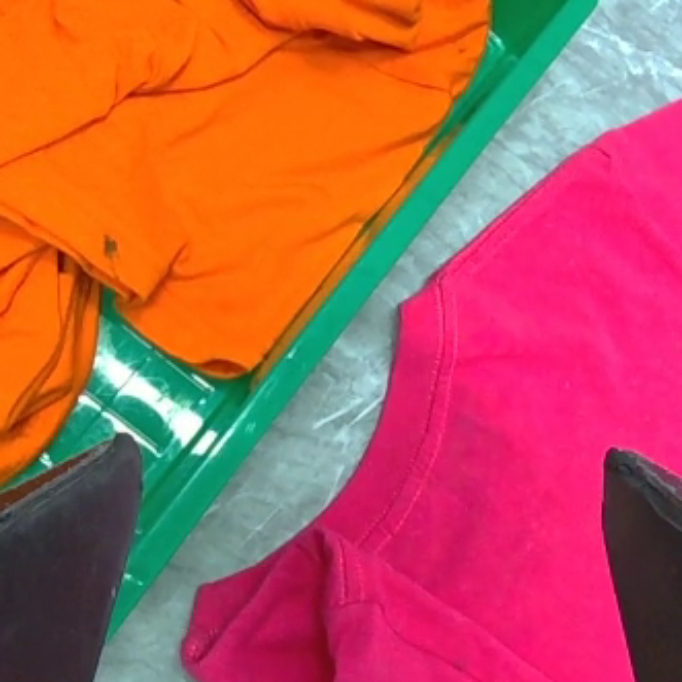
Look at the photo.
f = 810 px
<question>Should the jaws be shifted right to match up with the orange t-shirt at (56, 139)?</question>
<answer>No</answer>
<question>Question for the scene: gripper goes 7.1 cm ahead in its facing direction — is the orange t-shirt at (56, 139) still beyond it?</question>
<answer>Yes</answer>
